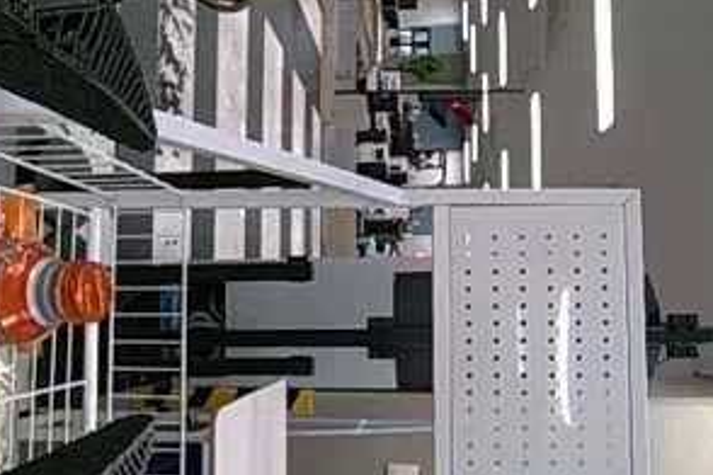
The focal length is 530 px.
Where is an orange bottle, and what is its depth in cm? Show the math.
Location: (6, 292)
Edges: (18, 241), (18, 342)
Apparent size = 342 - 241 = 101 px
Actual size ≈ 6.0 cm
Distance from the camera = focal length * actual size / apparent size = 530 * 6.0 / 101 = 31.5 cm
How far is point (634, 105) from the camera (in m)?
3.44
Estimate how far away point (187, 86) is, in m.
2.81
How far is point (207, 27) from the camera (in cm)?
307.4
